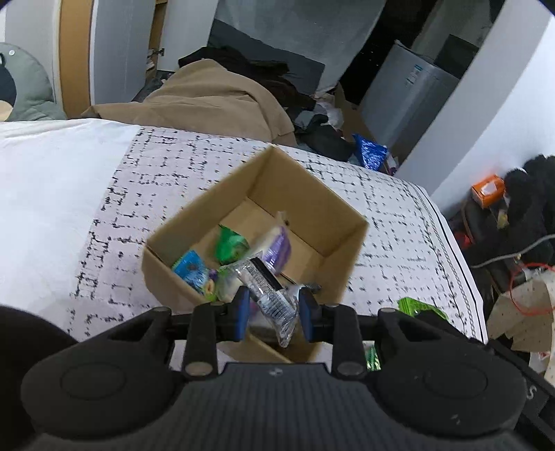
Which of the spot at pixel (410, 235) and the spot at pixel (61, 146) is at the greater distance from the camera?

Comparing how far the spot at pixel (410, 235) and the spot at pixel (61, 146) are from the camera, the farther is the spot at pixel (410, 235).

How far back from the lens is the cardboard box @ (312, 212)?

Measured from the camera, the cardboard box @ (312, 212) is 33 centimetres away.

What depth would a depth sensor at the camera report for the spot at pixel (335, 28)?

The range from the camera to the spot at pixel (335, 28) is 135 centimetres.

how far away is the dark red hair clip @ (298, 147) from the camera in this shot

This image doesn't seem to have a dark red hair clip in it.

